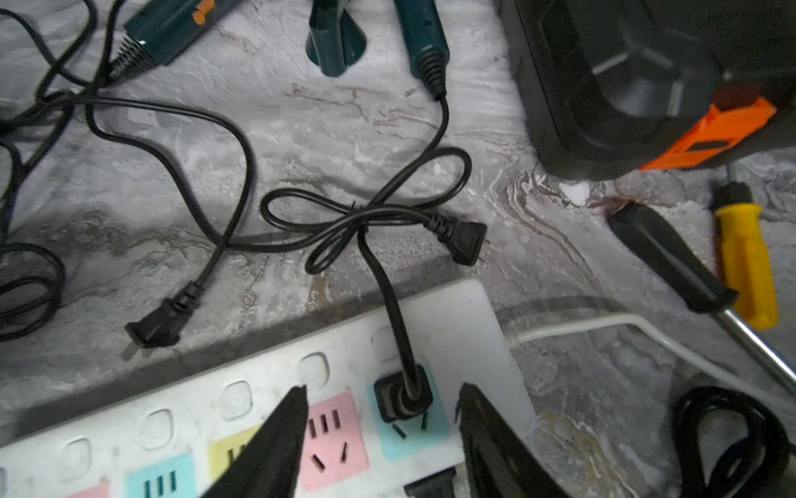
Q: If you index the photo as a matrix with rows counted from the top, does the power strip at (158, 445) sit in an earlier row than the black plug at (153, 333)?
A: No.
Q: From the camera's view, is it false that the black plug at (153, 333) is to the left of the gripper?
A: No.
